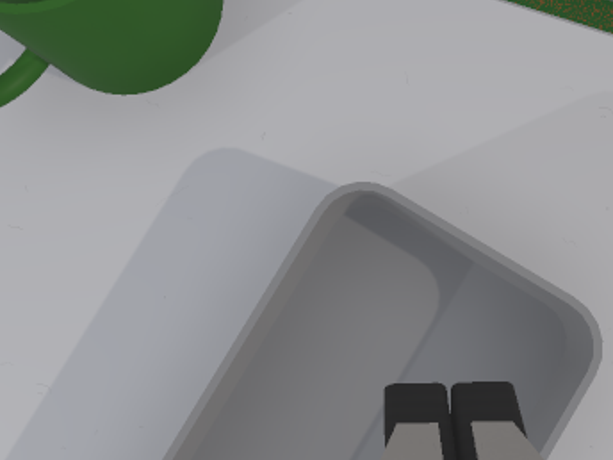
Compare the depth of the tray at x=332, y=366 and the mug at x=77, y=31; which is closer to the camera?
=> mug
Along the viewing direction, how far away is the point at x=207, y=239? Report lengths in cm. Leave out the unit.
=> 30.8
Can you tell how far the point at x=0, y=298 is from the camera? Report lengths in cm. Leave out the unit.
=> 31.6
What's the camera's distance to the point at x=182, y=90? Report lengths in cm. Leave out the unit.
=> 31.5
What depth would a depth sensor at the camera report for the point at x=485, y=312? Report lengths in cm. Leave out the unit.
=> 28.9
